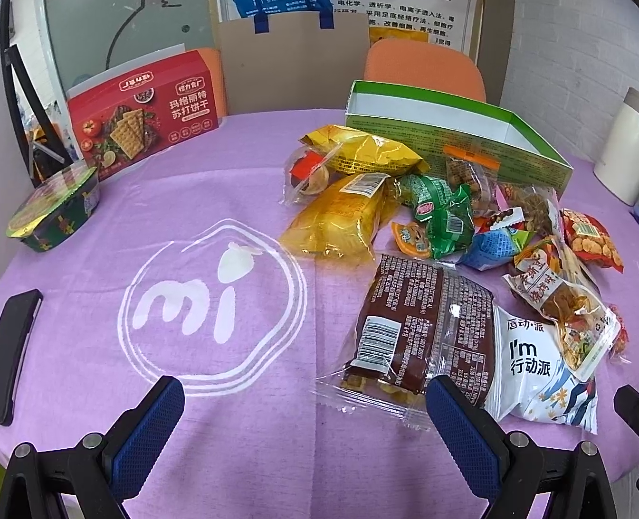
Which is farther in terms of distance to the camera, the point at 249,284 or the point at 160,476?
the point at 249,284

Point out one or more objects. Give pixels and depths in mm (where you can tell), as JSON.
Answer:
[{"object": "black phone", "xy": [9, 354]}, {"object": "brown packet", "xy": [418, 321], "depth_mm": 147}, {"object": "red cracker box", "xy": [142, 108], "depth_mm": 328}, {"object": "noodle bowl", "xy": [57, 206]}, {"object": "white packet", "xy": [536, 369], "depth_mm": 123}, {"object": "purple tablecloth", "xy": [114, 206], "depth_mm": 250}]

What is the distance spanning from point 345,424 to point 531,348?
11.6 centimetres

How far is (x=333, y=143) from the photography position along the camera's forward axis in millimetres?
226

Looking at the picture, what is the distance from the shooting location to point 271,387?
13.3 centimetres

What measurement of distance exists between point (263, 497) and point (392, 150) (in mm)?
245

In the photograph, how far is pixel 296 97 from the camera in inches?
29.97

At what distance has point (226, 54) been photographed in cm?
65.2

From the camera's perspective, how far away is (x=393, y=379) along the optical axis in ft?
0.424

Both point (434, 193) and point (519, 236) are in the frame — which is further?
point (434, 193)

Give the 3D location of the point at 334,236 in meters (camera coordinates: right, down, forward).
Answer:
(0.010, -0.015, 0.193)

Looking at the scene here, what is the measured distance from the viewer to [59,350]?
0.137m

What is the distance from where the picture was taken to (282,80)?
722mm

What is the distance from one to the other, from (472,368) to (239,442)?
0.400 feet

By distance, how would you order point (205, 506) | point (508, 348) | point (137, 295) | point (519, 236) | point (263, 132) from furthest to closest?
point (263, 132), point (519, 236), point (137, 295), point (508, 348), point (205, 506)

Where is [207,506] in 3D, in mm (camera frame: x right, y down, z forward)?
(-49, 109, 89)

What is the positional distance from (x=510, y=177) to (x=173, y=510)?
35.7 cm

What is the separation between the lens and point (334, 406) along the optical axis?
0.130 metres
